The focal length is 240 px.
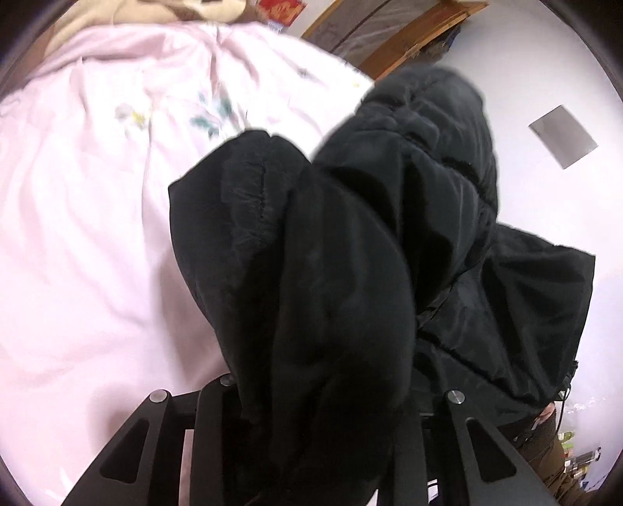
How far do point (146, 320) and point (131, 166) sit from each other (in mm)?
153

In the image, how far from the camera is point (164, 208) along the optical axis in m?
0.185

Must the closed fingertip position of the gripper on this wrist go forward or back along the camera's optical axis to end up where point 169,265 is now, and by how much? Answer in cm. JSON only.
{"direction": "forward", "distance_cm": 4.9}

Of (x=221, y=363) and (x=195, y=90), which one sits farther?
(x=195, y=90)

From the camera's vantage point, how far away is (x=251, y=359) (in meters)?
0.069

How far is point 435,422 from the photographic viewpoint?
0.062 metres

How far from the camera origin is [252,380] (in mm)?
68

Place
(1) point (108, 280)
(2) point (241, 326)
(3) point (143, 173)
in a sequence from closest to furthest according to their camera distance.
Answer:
(2) point (241, 326)
(1) point (108, 280)
(3) point (143, 173)

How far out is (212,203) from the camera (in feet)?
0.266

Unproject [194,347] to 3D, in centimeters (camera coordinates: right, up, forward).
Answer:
(-9.3, -6.1, 17.3)

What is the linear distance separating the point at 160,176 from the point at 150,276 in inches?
3.89

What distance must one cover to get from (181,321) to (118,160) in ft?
0.585

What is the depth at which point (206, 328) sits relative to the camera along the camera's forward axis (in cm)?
18.3

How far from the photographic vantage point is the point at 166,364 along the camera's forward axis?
0.157 m

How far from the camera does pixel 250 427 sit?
6.5 cm

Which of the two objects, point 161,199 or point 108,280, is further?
point 161,199

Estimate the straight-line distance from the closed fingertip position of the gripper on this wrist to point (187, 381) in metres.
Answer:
0.114

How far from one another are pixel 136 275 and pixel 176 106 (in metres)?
0.215

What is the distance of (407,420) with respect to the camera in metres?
0.056

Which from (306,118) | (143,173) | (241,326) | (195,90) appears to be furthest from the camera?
(306,118)

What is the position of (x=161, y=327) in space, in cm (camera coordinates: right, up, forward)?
(-11.8, -4.5, 16.4)

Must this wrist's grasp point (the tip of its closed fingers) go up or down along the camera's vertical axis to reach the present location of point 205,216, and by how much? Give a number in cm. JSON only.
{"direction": "up", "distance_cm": 5.5}

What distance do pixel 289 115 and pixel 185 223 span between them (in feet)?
1.231

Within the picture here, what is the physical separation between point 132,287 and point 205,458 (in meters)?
0.169

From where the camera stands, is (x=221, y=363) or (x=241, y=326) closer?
(x=241, y=326)

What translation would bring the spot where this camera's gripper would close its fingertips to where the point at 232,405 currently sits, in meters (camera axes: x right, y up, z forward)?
(-0.026, -0.011, -0.060)

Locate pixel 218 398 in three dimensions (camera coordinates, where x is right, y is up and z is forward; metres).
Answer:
(-0.030, -0.042, 0.068)
